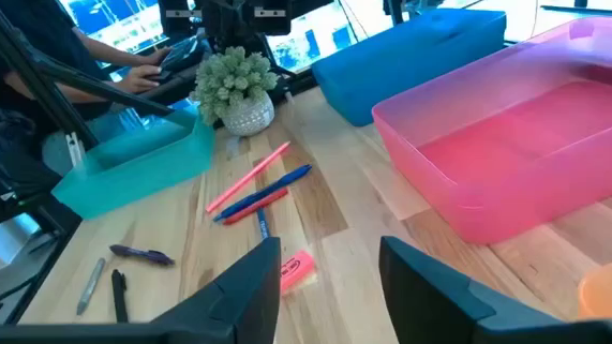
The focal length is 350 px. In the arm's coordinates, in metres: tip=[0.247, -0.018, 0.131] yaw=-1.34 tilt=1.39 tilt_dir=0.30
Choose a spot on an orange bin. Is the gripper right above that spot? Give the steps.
Orange bin: pixel (608, 287)
Where the gripper would land: below the picture
Offset right in the picture ≈ 0.102 m
Offset up in the picture ≈ 0.024 m
Picture right, in the arm's axes = (cos(yaw), sin(yaw)) = (cos(-1.34), sin(-1.34)) = (0.229, -0.973)
Picture up, in the arm's axes = (-sin(yaw), cos(yaw)) = (0.973, 0.229)
Move = offset right × picture right + offset up × picture up = 0.102 × (0.229, -0.973) + 0.024 × (0.973, 0.229) = (0.047, -0.094) m
Target = tip + move = (0.247, -0.018) + (0.047, -0.094) = (0.294, -0.112) m
Distance to move = √(0.047² + (-0.094)²) = 0.105 m
Lined up (within 0.02 m)? 0.105 ≥ 0.02, so no
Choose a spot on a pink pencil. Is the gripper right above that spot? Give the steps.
Pink pencil: pixel (267, 160)
Where the gripper would land: below the picture
Offset right in the picture ≈ -0.112 m
Offset up in the picture ≈ 0.379 m
Picture right, in the arm's axes = (cos(yaw), sin(yaw)) = (cos(-1.34), sin(-1.34)) = (0.229, -0.973)
Picture up, in the arm's axes = (-sin(yaw), cos(yaw)) = (0.973, 0.229)
Move = offset right × picture right + offset up × picture up = -0.112 × (0.229, -0.973) + 0.379 × (0.973, 0.229) = (0.343, 0.196) m
Target = tip + move = (0.247, -0.018) + (0.343, 0.196) = (0.590, 0.178) m
Distance to move = √(0.343² + 0.196²) = 0.395 m
Lined up (within 0.02 m)? 0.395 ≥ 0.02, so no
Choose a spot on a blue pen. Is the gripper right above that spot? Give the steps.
Blue pen: pixel (290, 178)
Where the gripper would land: below the picture
Offset right in the picture ≈ -0.074 m
Offset up in the picture ≈ 0.303 m
Picture right, in the arm's axes = (cos(yaw), sin(yaw)) = (cos(-1.34), sin(-1.34)) = (0.229, -0.973)
Picture up, in the arm's axes = (-sin(yaw), cos(yaw)) = (0.973, 0.229)
Move = offset right × picture right + offset up × picture up = -0.074 × (0.229, -0.973) + 0.303 × (0.973, 0.229) = (0.278, 0.141) m
Target = tip + move = (0.247, -0.018) + (0.278, 0.141) = (0.525, 0.123) m
Distance to move = √(0.278² + 0.141²) = 0.312 m
Lined up (within 0.02 m)? 0.312 ≥ 0.02, so no
